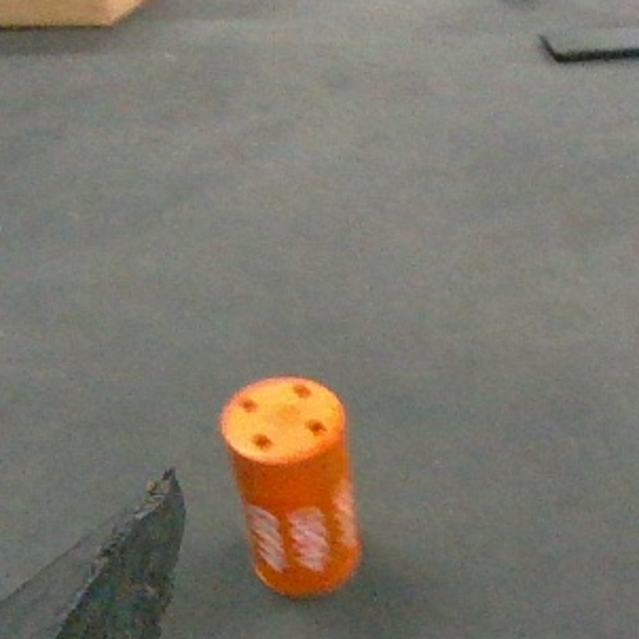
approx. length of the orange cap: 9.0 centimetres
